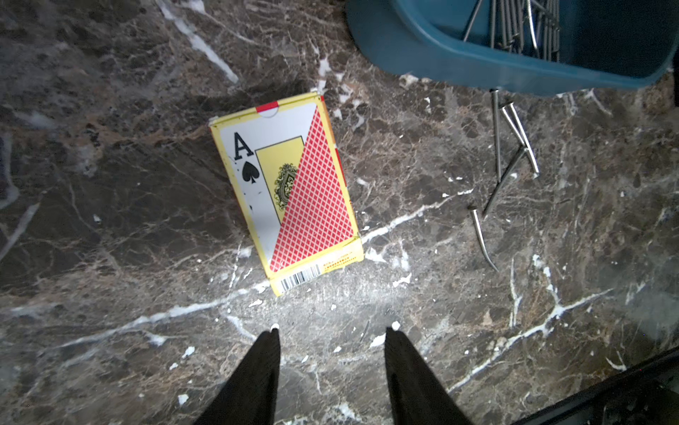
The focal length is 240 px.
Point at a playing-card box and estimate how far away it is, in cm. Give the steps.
Pixel: (274, 140)
Edges: (241, 208), (343, 174)
Apparent span = √((343 − 241)² + (208 − 174)²) = 108 px
Real span ≈ 6.4 cm
Distance = focal length × real span ÷ apparent span = 240 × 6.4 ÷ 108 = 14.2 cm
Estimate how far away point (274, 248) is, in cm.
14.4
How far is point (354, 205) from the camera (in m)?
0.18
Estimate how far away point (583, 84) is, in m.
0.16
